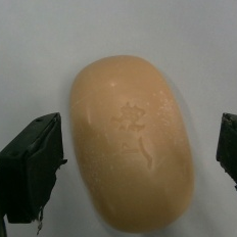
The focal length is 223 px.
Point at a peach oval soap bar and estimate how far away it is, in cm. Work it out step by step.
Position in the image: (133, 140)
Endpoints: (77, 159), (185, 128)
Apparent size = sqrt((185 - 77)^2 + (159 - 128)^2) = 112 px
Real size ≈ 5.8 cm
Distance from the camera = focal length * real size / apparent size = 223 * 5.8 / 112 = 11.5 cm
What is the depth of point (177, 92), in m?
0.14
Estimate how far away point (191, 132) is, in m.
0.13
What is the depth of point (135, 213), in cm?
10.5
